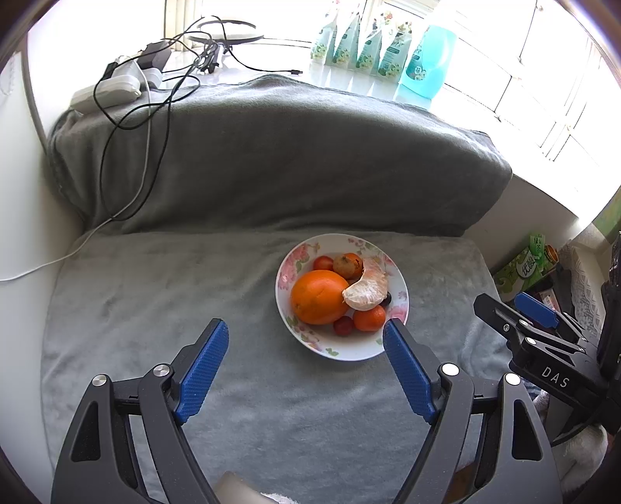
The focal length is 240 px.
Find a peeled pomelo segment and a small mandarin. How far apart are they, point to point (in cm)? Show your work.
Peeled pomelo segment: pixel (367, 289), depth ≈ 26.5 cm
Small mandarin: pixel (369, 318), depth ≈ 27.1 cm
Difference across the image ≈ 3.7 cm
Depth difference = 27.1 - 26.5 = 0.6 cm
Straight-line distance = √(difference across the image² + depth difference²) = √(3.7² + 0.6²) = 3.7 cm
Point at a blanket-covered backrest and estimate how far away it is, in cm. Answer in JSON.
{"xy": [280, 154], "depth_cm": 28.7}
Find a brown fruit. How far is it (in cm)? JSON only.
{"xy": [345, 264], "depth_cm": 29.2}
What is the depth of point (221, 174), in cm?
29.7
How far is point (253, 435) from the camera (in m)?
0.209
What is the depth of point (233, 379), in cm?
24.5
